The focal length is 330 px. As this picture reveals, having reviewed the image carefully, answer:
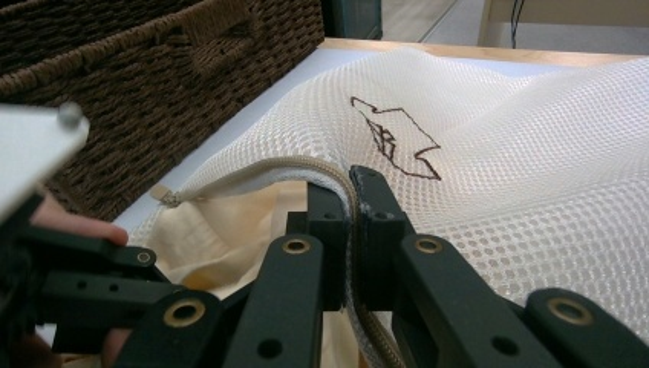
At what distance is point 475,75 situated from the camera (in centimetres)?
30.0

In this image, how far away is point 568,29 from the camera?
1.23 metres

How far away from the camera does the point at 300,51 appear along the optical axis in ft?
1.35

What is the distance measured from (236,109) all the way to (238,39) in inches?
2.72

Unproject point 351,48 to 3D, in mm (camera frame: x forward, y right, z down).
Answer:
(435, 36, -177)

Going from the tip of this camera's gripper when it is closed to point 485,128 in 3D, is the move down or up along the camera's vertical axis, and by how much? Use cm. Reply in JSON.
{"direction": "up", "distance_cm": 4.9}

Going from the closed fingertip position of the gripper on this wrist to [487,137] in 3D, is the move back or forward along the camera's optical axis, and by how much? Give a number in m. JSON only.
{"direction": "forward", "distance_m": 0.131}

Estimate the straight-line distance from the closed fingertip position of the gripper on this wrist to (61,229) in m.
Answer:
0.10

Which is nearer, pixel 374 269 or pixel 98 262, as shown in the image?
pixel 374 269

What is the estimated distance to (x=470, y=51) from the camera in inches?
15.88

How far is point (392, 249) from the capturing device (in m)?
0.08

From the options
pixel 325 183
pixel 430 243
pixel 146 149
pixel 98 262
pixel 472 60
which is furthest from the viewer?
pixel 472 60

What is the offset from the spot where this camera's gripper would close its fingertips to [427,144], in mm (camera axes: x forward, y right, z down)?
(118, 63, -33)

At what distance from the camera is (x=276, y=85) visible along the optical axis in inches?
15.19

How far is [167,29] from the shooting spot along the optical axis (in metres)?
0.26

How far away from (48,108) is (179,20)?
114 mm

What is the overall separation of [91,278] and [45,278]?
0.01 meters

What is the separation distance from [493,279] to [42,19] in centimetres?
51.4

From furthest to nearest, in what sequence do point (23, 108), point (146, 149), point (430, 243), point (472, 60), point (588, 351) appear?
point (472, 60) > point (146, 149) > point (23, 108) > point (430, 243) > point (588, 351)

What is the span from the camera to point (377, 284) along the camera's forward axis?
82 mm

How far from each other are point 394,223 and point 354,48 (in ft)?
1.32

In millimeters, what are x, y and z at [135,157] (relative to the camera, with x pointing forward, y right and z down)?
(269, -153, -22)

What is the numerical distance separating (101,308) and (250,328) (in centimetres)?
9.2

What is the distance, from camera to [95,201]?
9.84 inches

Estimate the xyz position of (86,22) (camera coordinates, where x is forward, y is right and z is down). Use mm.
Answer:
(414, -297, -202)

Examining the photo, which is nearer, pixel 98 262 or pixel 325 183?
pixel 325 183

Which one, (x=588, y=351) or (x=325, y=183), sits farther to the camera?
(x=325, y=183)
